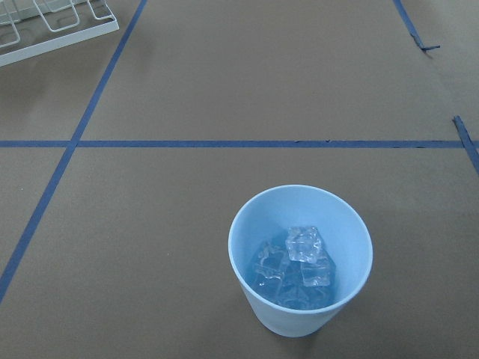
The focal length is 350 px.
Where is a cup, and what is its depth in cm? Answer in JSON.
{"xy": [281, 207], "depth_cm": 22.3}
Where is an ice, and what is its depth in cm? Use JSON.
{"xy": [303, 241], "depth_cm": 23.4}
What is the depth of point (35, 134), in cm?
38.2
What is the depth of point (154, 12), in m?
0.546
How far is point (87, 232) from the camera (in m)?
0.299
